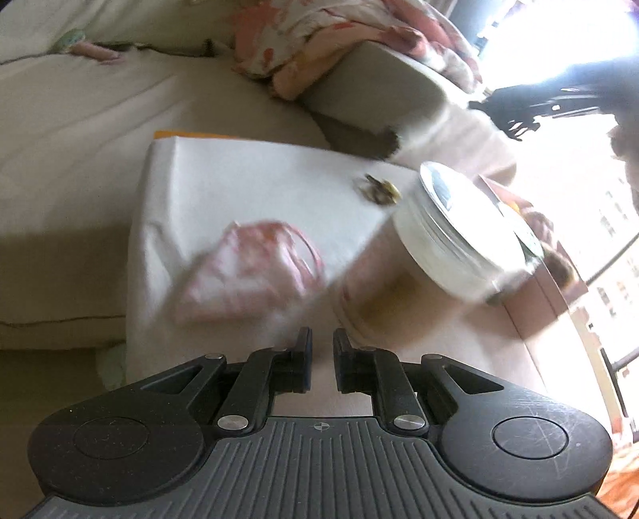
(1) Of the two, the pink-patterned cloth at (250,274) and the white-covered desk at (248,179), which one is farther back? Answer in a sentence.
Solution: I'd go with the white-covered desk.
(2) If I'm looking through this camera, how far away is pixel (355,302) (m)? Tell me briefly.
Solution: Depth: 0.174 metres.
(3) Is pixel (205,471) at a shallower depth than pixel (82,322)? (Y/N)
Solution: Y
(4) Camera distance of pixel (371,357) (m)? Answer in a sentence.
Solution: Its depth is about 0.098 metres.
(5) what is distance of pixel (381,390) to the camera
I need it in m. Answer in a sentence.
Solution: That's 0.075 metres.
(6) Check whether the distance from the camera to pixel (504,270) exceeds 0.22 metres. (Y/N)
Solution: N
